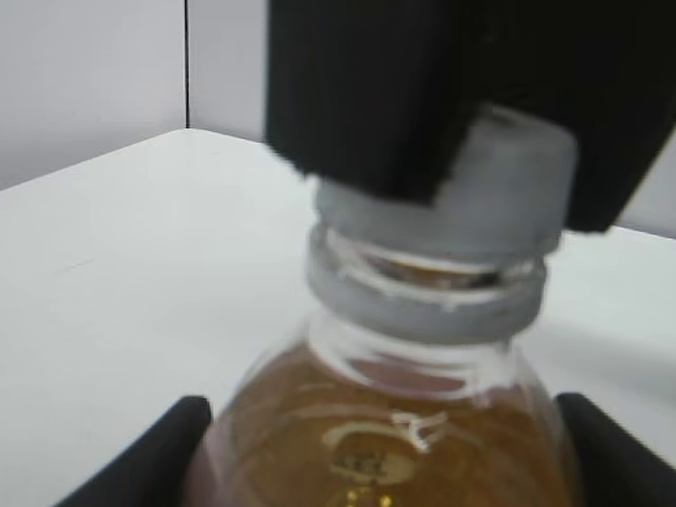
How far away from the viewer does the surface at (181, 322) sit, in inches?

Around 15.9 inches.

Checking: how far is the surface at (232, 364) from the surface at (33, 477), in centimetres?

Around 11.3 centimetres.

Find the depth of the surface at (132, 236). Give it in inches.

Around 19.6 inches.

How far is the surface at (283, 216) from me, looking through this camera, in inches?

Around 21.8 inches.

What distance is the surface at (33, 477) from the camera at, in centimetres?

Around 29.0 centimetres.

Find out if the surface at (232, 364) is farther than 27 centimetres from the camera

Yes.

